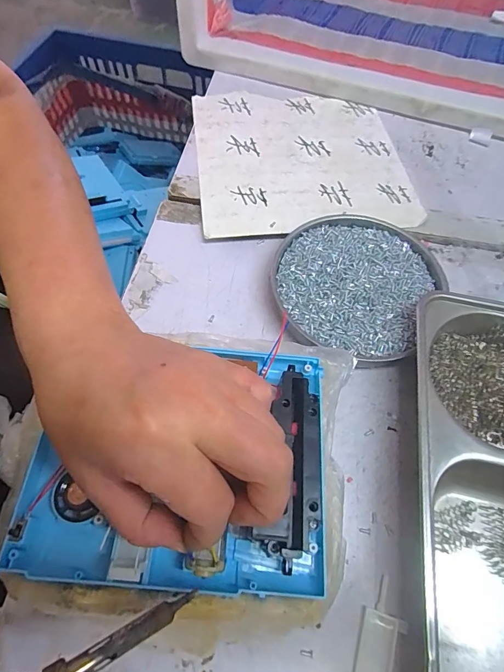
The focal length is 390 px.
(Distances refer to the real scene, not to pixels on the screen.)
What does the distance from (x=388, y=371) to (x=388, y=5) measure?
1.842 feet

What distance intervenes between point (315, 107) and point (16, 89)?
31.7 centimetres

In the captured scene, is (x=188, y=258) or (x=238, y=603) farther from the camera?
(x=188, y=258)

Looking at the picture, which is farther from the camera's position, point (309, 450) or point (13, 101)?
point (13, 101)

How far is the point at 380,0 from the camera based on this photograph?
0.551m

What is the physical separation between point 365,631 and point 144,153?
1.188 meters

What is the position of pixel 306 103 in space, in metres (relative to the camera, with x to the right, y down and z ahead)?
(0.063, -0.273, 0.448)

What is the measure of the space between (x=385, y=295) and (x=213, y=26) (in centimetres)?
42.5

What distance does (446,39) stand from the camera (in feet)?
1.643

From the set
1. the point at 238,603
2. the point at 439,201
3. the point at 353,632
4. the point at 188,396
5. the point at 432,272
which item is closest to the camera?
the point at 188,396

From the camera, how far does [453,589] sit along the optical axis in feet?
0.764

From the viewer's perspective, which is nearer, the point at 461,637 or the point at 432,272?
the point at 461,637

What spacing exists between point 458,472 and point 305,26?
0.545 meters

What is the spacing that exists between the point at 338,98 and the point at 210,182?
0.211 m

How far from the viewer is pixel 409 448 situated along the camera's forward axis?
273mm

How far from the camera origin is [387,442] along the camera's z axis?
10.84 inches

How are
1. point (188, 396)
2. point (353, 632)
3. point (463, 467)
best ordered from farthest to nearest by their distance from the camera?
point (463, 467) → point (353, 632) → point (188, 396)

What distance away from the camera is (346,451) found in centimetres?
27.0

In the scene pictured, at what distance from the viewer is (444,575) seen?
0.236 meters

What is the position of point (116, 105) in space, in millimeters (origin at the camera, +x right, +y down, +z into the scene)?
(-412, -697, 1140)

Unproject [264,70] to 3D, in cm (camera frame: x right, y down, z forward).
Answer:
(1.4, -32.0, 45.7)

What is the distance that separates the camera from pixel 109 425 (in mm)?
151

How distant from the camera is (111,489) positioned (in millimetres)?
173
